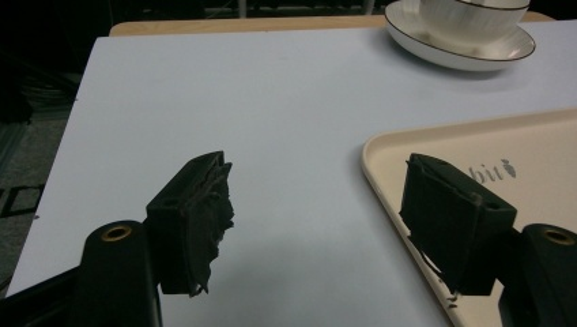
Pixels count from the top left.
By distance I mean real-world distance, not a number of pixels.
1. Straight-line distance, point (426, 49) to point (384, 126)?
~12.6cm
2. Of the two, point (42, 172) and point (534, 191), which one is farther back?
Point (42, 172)
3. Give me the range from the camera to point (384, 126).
~26.7cm
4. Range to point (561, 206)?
~21.4cm
